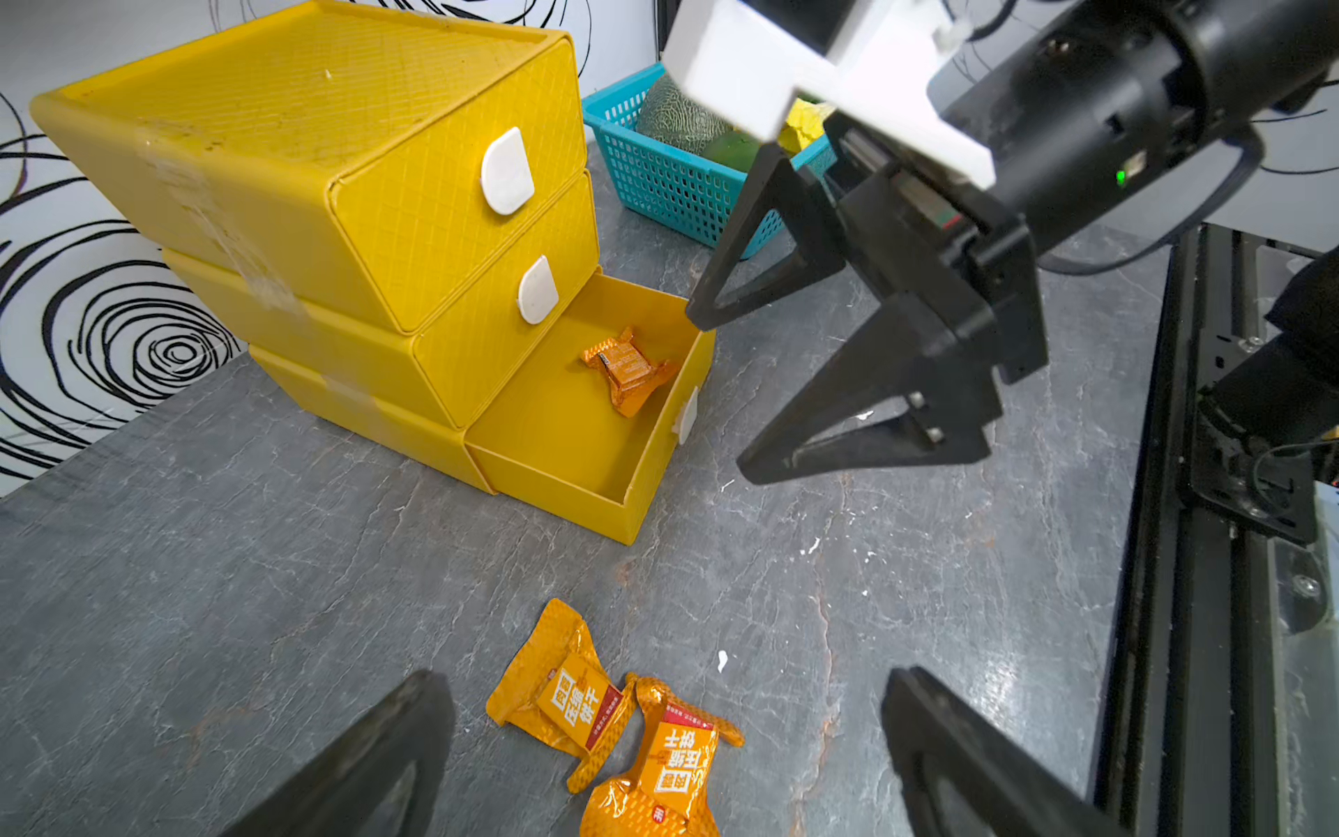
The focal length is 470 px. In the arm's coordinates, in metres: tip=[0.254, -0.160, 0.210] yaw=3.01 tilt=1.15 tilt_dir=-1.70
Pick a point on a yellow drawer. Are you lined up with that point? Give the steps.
Yellow drawer: at (326, 182)
Spot straight below the gripper: (673, 770)
Gap right in the picture ~ -0.129 m
Gap up in the picture ~ 0.159 m
Picture right, in the arm's axes = (cos(yaw), sin(yaw)) = (cos(3.01), sin(3.01)) = (-0.991, 0.131)
Picture up, in the arm's axes = (-sin(yaw), cos(yaw)) = (-0.131, -0.991)
Move = gap right * picture right + gap up * picture up = -0.129 * (-0.991, 0.131) + 0.159 * (-0.131, -0.991) = (0.107, -0.174) m
Goal = tip + move = (0.254, -0.160) + (0.107, -0.174) = (0.361, -0.334) m
Length of the move = sqrt(0.107**2 + (-0.174)**2) = 0.204 m
Lined up (within 0.02 m)? 0.204 >= 0.02, so no
